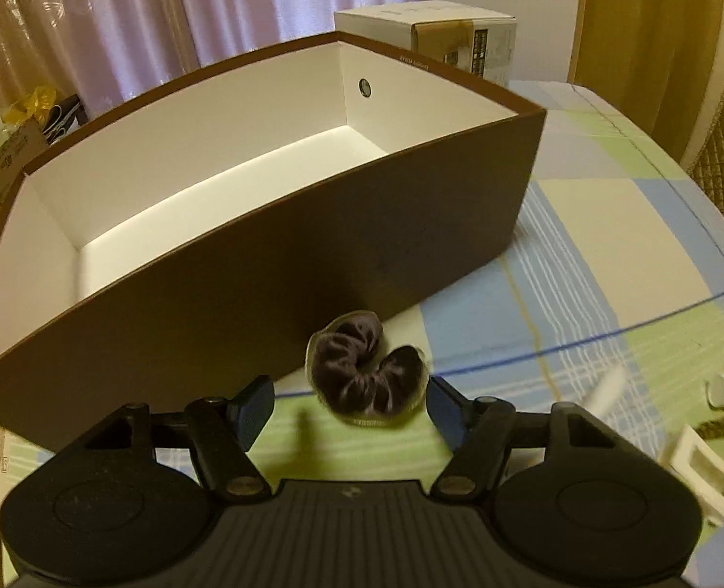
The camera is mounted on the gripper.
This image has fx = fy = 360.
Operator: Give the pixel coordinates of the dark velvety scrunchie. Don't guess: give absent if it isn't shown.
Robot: (368, 368)
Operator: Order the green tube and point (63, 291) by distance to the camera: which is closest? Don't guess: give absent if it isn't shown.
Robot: absent
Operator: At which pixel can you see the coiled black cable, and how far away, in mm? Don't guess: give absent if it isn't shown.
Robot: absent
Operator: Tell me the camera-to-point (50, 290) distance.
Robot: around 210 millimetres
